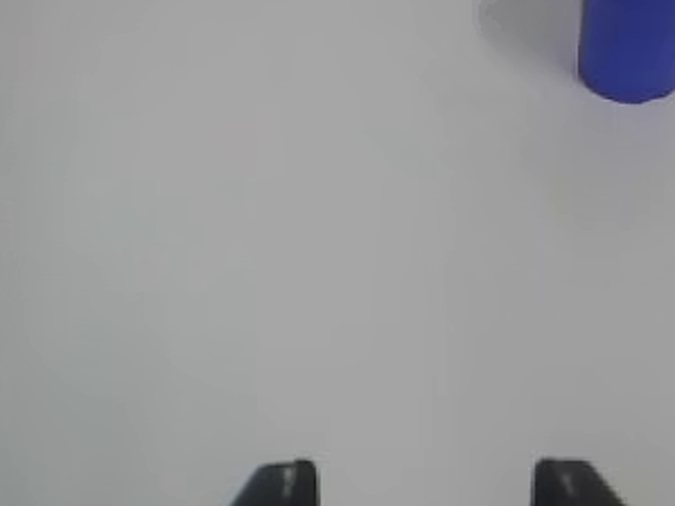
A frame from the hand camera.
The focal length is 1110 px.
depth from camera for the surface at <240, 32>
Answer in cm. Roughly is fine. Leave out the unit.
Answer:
56
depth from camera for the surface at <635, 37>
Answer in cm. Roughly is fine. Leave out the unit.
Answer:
48
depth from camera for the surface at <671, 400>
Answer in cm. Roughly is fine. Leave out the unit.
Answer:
41
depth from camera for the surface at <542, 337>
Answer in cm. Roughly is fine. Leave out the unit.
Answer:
43
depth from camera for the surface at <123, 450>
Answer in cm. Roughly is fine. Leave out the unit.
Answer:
41
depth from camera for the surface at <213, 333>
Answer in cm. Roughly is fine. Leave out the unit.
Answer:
44
